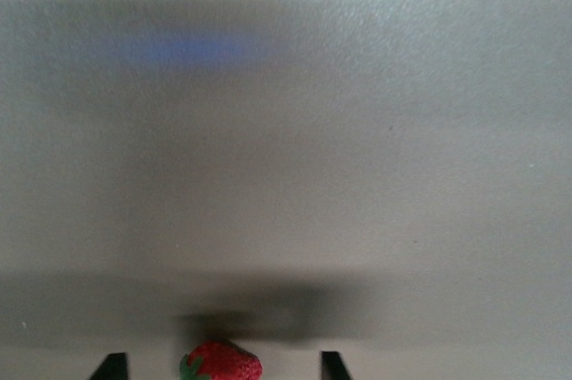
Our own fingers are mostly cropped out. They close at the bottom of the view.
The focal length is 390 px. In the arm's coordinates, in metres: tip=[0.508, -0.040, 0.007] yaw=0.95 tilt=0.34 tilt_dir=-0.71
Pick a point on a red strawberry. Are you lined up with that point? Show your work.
Red strawberry: at (220, 373)
Spot straight below the gripper: (224, 365)
Error right in the image ≈ -0.001 m
Error up in the image ≈ 0.002 m
Image right, in the arm's axes = (cos(yaw), sin(yaw)) = (cos(0.95), sin(0.95)) = (0.582, 0.813)
Image up, in the arm's axes = (-sin(yaw), cos(yaw)) = (-0.813, 0.582)
Move = error right × image right + error up × image up = -0.001 × (0.582, 0.813) + 0.002 × (-0.813, 0.582) = (-0.002, 0.000) m
Target = tip + move = (0.508, -0.040) + (-0.002, 0.000) = (0.506, -0.040) m
Length of the move = √((-0.002)² + 0.000²) = 0.002 m
Lined up (within 0.02 m)? 0.002 < 0.02, so yes
